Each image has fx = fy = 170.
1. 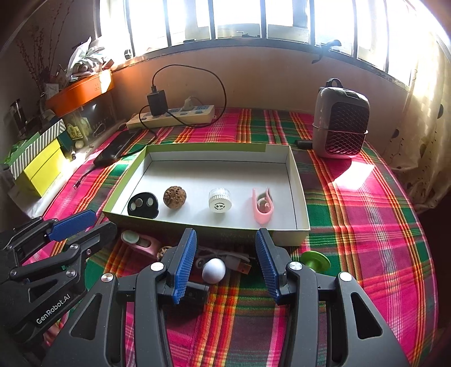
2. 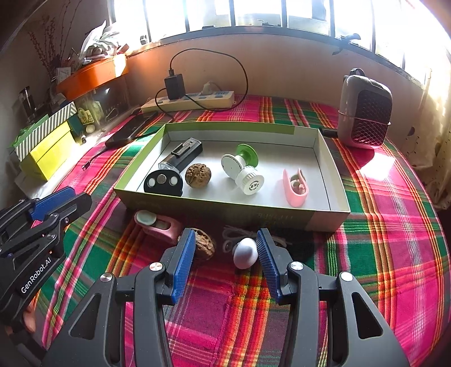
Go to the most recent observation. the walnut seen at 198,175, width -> 2.9 cm
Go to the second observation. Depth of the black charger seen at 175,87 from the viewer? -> 38.0 cm
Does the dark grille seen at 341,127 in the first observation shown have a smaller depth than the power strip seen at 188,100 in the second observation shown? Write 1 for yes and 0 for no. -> 1
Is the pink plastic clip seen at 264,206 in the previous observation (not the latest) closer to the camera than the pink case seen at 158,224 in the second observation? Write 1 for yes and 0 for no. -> 0
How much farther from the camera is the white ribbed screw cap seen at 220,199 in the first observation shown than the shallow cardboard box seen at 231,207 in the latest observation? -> 5.2 cm
